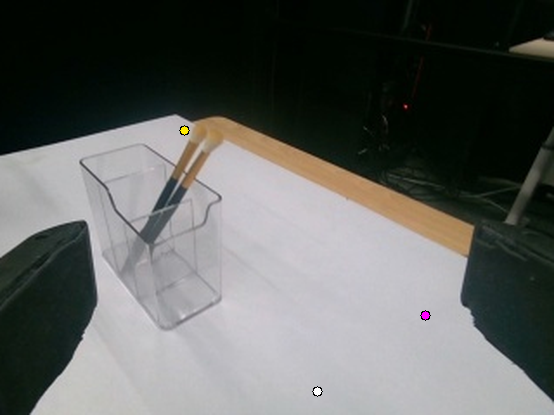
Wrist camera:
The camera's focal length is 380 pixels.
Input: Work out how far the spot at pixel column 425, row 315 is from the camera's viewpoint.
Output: 33.1 cm
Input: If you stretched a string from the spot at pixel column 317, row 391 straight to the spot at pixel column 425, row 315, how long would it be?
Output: 12.5 cm
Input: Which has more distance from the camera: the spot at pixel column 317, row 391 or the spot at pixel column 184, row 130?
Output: The spot at pixel column 184, row 130
